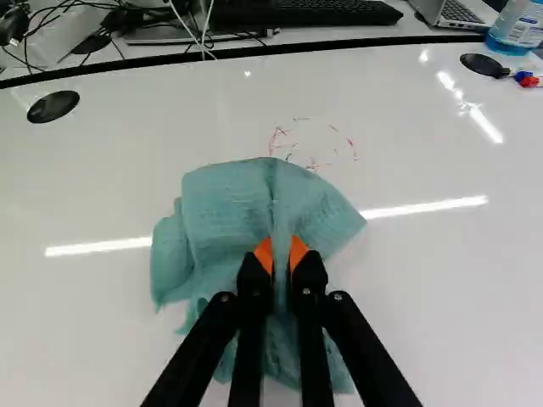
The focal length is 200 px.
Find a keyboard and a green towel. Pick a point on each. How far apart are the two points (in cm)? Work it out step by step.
Keyboard: at (248, 14), depth ≈ 42.7 cm
Green towel: at (240, 203), depth ≈ 19.1 cm
Difference across the image ≈ 41.5 cm
Depth difference = 42.7 - 19.1 = 23.6 cm
Total distance = sqrt(difference across the image^2 + depth difference^2) = sqrt(41.5^2 + 23.6^2) = 47.7 cm
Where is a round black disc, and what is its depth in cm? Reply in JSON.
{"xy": [55, 105], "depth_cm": 33.1}
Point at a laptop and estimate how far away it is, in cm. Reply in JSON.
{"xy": [467, 14], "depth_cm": 46.5}
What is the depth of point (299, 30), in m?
0.452
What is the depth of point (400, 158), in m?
0.279
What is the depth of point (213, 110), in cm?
32.6
